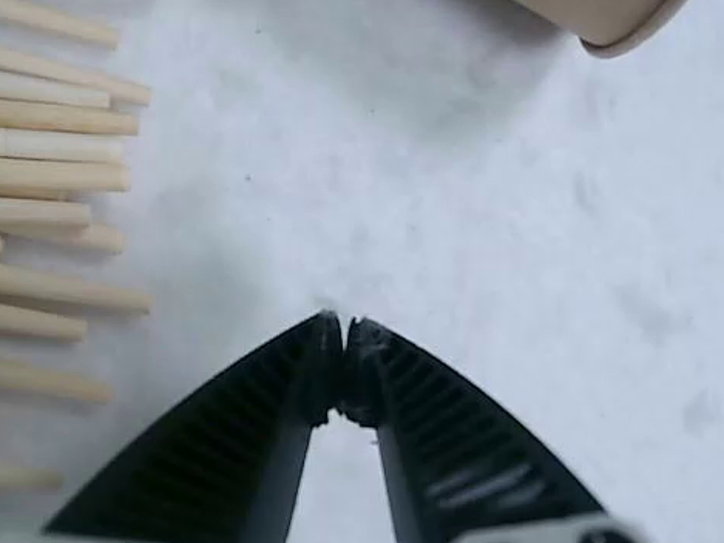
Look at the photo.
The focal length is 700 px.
Q1. distance the spot at (102,389) and the spot at (551,85)
Give it in centimetres. A rough figure will do. Write numbers in words.
A1. Thirteen centimetres.

Q2. Estimate how far from the lens the spot at (465,395) is. Give it in centimetres. A rough figure will do. Write numbers in words.
A2. Eleven centimetres.

Q3. What's the distance to the spot at (349,482) from the camera position? Give it in centimetres. A rough figure will do. Write numbers in words.
A3. Sixteen centimetres.

Q4. Estimate depth: the spot at (102,389). Give it in centimetres. A rough figure will do. Write numbers in words.
A4. Fourteen centimetres.

Q5. Along the viewing direction, how far away is the spot at (686,283)? Give it in centimetres. A rough figure will do. Write numbers in words.
A5. Nineteen centimetres.

